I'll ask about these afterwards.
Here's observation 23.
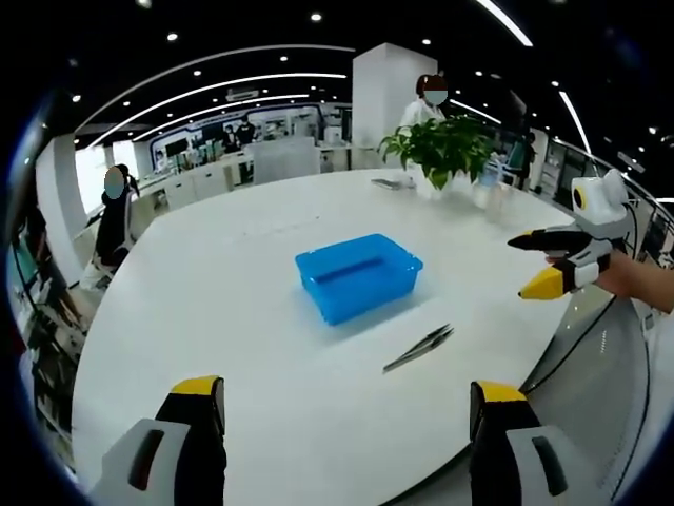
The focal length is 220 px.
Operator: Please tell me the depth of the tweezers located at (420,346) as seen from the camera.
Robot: 275 millimeters
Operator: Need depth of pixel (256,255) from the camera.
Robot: 456 millimeters
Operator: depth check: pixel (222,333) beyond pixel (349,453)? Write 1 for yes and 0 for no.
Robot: 1
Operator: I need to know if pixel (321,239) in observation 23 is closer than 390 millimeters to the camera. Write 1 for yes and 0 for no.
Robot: 0
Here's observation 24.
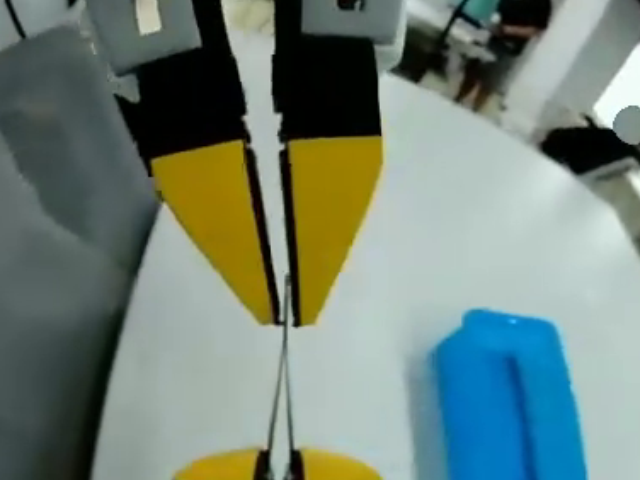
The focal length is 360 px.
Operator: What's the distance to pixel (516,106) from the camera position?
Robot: 3182 millimeters
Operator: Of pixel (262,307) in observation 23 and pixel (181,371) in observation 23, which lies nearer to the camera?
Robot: pixel (181,371) in observation 23
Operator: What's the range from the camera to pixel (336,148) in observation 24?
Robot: 74 millimeters
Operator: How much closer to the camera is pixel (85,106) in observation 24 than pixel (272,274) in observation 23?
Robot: 215 millimeters
